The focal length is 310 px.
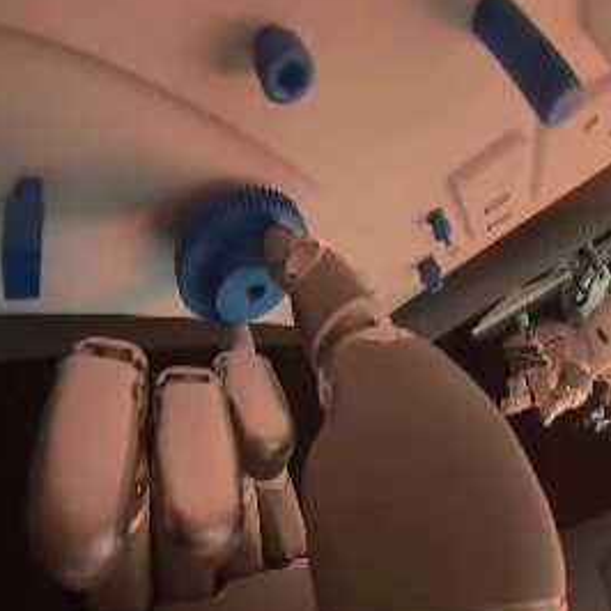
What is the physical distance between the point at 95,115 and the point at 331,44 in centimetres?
6.8

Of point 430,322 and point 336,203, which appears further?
point 430,322

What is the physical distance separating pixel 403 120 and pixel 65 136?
0.117 m

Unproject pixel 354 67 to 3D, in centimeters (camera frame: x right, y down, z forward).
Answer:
(1.5, -5.9, 8.7)

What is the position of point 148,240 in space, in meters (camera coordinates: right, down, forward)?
(-0.066, -0.024, 0.123)

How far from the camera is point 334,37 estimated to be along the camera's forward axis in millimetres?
77

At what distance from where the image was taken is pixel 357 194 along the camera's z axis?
0.156 m

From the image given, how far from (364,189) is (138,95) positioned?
108 millimetres

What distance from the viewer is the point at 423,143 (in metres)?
0.136

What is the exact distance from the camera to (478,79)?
10.6cm

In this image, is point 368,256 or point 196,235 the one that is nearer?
point 196,235

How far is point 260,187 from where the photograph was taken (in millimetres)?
129

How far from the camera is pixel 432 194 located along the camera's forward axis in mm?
185

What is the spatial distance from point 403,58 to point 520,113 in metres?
0.100

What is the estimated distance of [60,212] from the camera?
90 millimetres

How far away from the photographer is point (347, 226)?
181 mm

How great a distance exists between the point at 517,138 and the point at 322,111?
0.134 metres

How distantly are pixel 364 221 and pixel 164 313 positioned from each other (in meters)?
0.125

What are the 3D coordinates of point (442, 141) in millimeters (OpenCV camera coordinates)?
(66, -67, 140)

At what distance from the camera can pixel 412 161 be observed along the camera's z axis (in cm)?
14.7

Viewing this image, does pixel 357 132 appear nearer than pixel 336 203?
Yes

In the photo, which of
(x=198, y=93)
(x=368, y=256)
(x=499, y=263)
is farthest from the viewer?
(x=499, y=263)

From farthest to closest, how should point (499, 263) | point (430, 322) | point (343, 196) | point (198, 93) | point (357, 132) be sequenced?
point (430, 322)
point (499, 263)
point (343, 196)
point (357, 132)
point (198, 93)
